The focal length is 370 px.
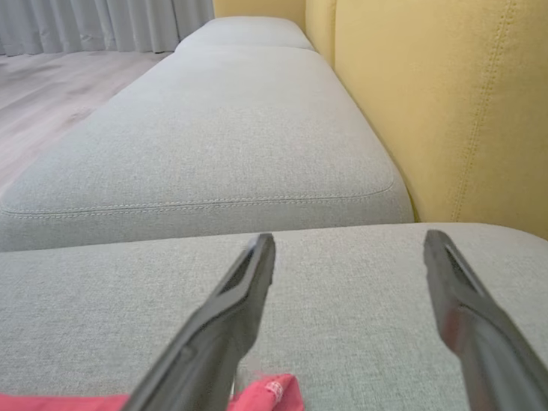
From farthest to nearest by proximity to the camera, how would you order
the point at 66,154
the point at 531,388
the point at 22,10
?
1. the point at 22,10
2. the point at 66,154
3. the point at 531,388

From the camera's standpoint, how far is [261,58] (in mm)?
1103

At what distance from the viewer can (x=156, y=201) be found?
48.3cm

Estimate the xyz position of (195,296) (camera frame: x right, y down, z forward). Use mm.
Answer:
(-55, 65, 275)

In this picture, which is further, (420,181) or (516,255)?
(420,181)

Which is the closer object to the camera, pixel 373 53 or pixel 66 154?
pixel 66 154

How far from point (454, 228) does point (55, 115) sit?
2.014 metres

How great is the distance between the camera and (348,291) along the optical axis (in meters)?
0.267

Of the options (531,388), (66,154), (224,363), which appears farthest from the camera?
(66,154)

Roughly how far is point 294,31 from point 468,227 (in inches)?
67.37

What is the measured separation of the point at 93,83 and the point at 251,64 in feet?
5.894

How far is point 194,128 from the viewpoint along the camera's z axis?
0.604 meters

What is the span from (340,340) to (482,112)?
31.7 cm

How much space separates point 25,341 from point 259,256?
21.8 centimetres

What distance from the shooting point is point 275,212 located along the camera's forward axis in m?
0.474

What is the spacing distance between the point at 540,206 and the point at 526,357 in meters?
0.464

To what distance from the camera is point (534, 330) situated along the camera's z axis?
0.735ft

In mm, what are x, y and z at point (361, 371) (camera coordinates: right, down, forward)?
(50, 97, 206)

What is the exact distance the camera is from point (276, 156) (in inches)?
20.72

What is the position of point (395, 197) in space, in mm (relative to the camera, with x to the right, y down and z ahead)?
(168, -12, 494)

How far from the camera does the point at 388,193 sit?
493 mm

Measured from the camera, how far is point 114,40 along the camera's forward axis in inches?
134.16

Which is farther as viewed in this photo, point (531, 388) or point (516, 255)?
point (516, 255)
